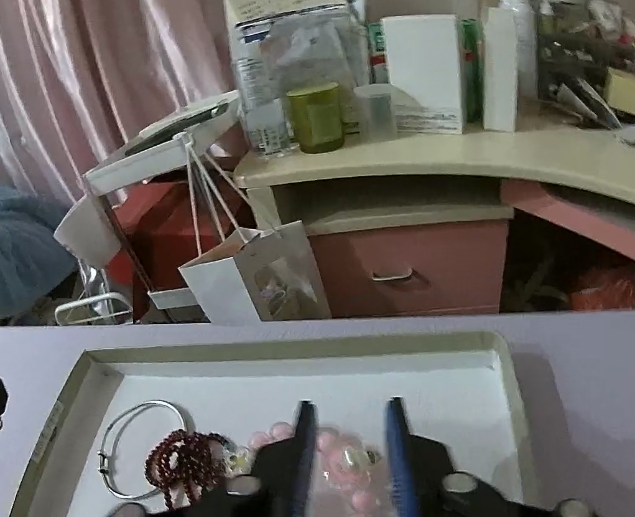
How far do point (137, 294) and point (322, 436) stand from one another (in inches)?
23.96

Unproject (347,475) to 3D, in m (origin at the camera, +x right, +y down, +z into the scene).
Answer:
(0.013, 0.102, 0.160)

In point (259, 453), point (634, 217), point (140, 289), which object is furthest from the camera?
point (140, 289)

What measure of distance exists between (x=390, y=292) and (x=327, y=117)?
0.30 metres

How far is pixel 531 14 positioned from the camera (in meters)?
0.53

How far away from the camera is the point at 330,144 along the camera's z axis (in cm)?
54.0

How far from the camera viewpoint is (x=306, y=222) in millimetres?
572

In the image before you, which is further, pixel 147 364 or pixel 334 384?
pixel 147 364

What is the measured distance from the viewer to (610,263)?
0.62 m

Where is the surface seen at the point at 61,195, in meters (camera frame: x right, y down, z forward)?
(-0.779, -0.219, 0.975)

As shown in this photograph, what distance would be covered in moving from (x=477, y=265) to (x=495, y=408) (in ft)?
1.48

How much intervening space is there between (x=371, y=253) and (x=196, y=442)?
1.467ft

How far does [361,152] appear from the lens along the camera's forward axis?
20.67 inches

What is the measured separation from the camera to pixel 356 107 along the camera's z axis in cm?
54.4

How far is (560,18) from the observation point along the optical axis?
521 mm

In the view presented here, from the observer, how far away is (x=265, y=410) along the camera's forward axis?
208mm

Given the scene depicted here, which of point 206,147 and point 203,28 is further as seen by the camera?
point 203,28

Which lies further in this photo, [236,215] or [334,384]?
[236,215]

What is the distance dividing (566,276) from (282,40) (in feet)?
2.39

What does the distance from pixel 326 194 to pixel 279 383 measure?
16.60 inches

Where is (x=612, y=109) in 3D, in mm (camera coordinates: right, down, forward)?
(519, -297, 507)

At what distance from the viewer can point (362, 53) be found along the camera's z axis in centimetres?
52.3

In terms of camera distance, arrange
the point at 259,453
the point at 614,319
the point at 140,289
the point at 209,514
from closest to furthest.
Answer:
the point at 209,514 → the point at 259,453 → the point at 614,319 → the point at 140,289
